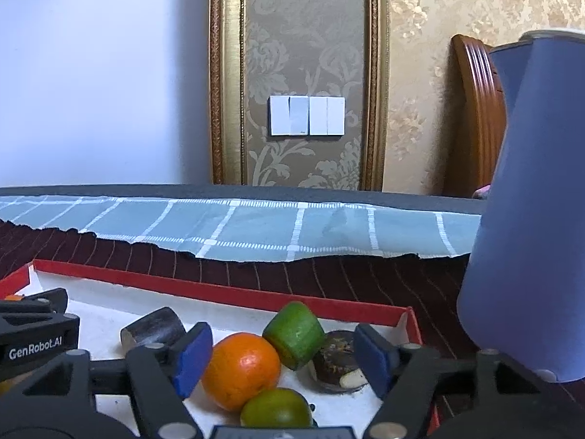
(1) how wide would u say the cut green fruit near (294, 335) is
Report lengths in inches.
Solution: 1.2
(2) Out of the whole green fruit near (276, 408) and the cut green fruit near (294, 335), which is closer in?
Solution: whole green fruit
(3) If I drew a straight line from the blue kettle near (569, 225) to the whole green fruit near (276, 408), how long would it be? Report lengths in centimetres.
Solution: 19.4
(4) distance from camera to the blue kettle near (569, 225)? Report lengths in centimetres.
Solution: 16.5
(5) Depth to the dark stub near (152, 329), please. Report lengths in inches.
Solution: 7.8
